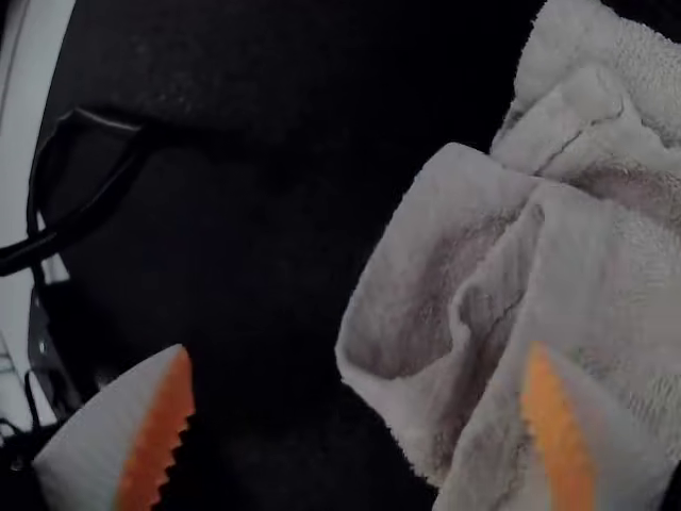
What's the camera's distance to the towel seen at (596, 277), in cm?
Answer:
The camera is 12.4 centimeters from the towel seen at (596, 277).
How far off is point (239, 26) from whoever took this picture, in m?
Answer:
0.246 meters.
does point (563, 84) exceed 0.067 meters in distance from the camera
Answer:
Yes.
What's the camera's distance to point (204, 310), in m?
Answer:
Estimated at 0.298 meters.
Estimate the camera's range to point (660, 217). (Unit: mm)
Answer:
Around 121 millimeters.
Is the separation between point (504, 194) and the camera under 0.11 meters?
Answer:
No.
